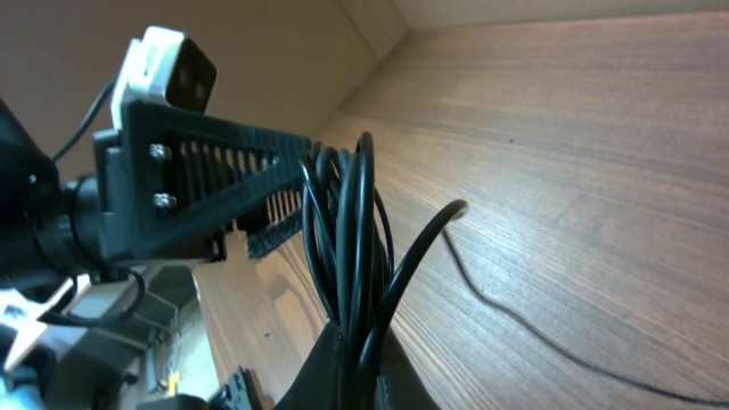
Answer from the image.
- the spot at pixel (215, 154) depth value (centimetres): 16.4
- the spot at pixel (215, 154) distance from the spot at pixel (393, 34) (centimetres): 84.6
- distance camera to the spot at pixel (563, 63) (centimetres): 53.1
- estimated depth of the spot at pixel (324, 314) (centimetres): 52.4
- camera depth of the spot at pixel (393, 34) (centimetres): 90.0
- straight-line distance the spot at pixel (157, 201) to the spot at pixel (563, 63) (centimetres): 57.4
